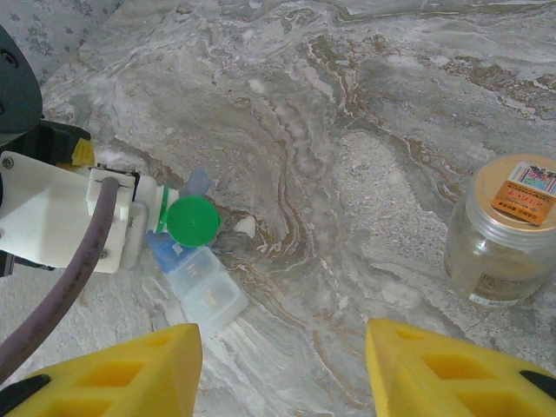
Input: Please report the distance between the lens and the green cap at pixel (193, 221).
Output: Depth: 9.4 in.
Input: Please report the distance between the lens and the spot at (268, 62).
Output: Depth: 15.7 in.
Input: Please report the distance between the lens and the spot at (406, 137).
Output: Depth: 11.1 in.
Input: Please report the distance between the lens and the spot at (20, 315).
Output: Depth: 12.8 in.
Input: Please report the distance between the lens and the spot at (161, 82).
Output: Depth: 18.0 in.
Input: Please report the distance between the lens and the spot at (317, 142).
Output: Depth: 12.3 in.
